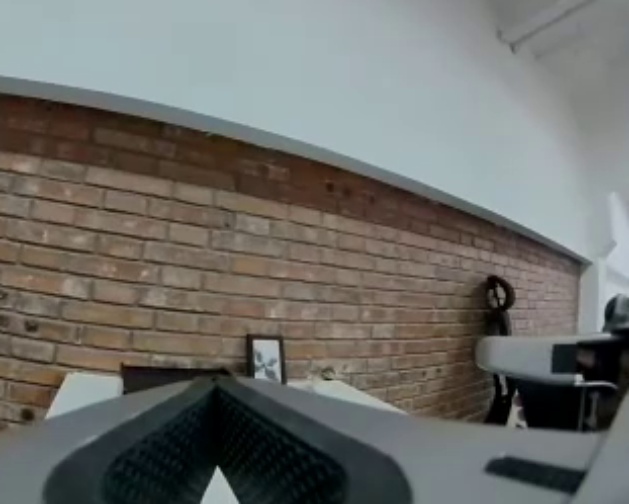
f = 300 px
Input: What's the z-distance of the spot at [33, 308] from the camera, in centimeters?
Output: Approx. 51.8 centimeters.
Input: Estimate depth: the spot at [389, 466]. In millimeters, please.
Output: Approx. 64 millimeters.
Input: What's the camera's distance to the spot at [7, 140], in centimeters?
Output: Approx. 47.2 centimeters.
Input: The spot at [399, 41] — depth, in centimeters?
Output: Approx. 112.6 centimeters.
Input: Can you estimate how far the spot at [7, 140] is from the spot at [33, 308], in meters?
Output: Approx. 0.451 meters.
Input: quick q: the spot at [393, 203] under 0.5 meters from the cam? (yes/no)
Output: No.
